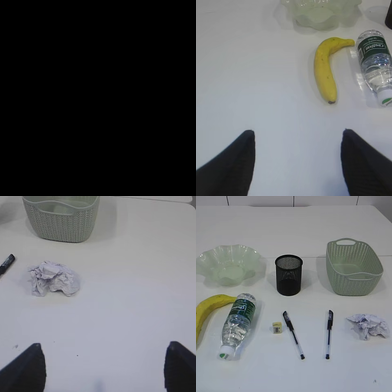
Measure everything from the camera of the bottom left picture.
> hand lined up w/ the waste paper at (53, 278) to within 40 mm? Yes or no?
No
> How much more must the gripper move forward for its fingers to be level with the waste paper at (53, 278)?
0.294 m
